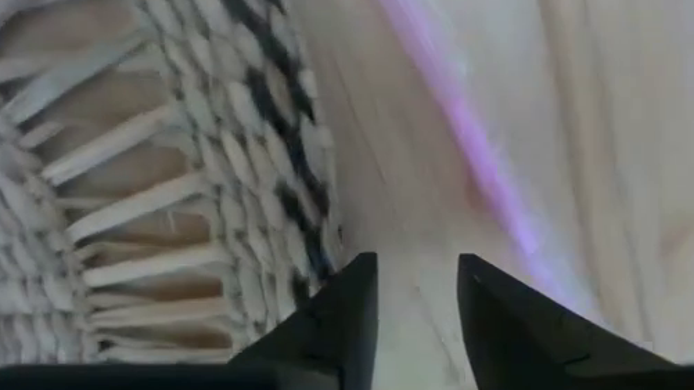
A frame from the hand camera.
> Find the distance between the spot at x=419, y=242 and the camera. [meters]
0.112
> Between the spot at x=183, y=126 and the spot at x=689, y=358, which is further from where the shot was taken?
spot at x=689, y=358
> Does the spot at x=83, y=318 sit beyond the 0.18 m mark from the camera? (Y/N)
N.
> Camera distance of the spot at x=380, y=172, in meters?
0.106
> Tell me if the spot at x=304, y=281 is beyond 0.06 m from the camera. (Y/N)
Y.
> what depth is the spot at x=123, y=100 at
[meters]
0.099
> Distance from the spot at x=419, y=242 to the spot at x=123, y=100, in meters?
0.074
